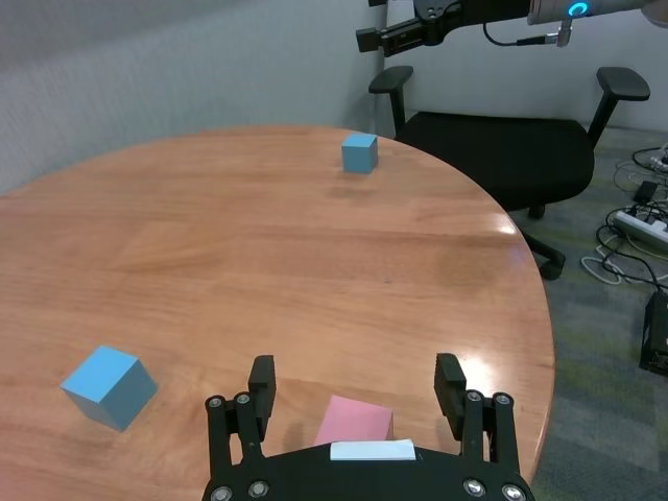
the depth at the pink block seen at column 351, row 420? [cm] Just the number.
18.8
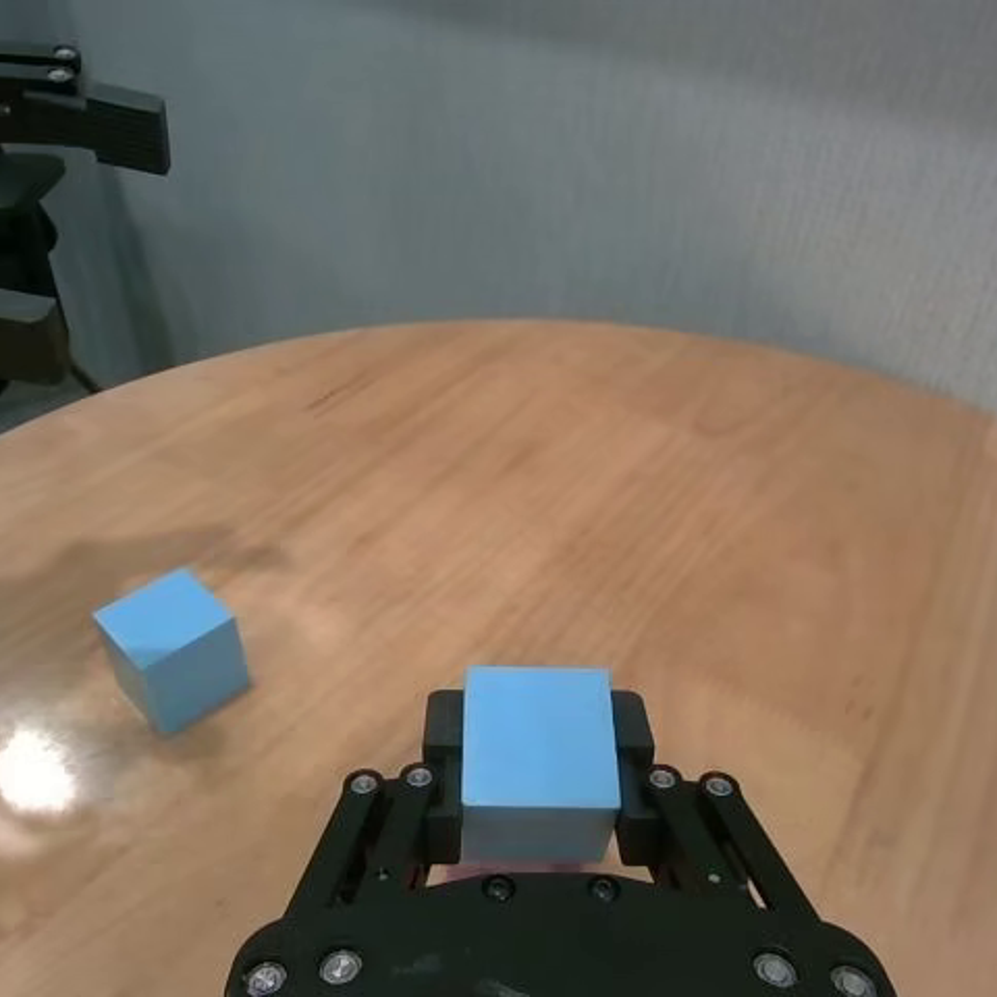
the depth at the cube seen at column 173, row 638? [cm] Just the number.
23.1
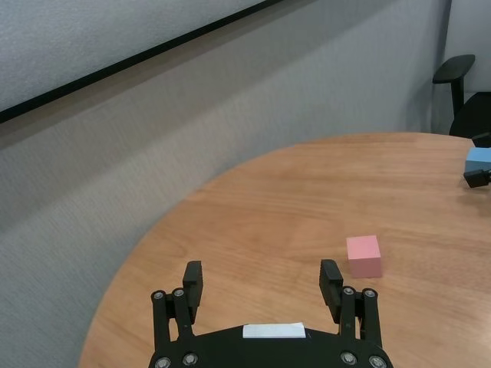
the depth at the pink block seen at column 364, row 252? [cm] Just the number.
29.7
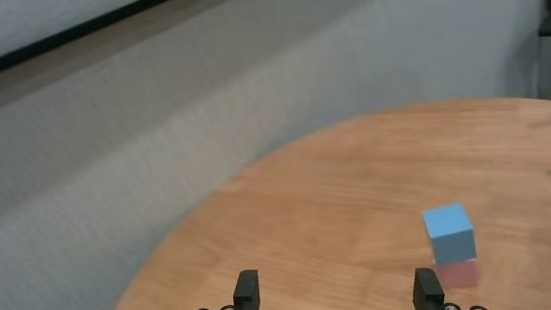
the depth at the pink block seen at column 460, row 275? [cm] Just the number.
30.0
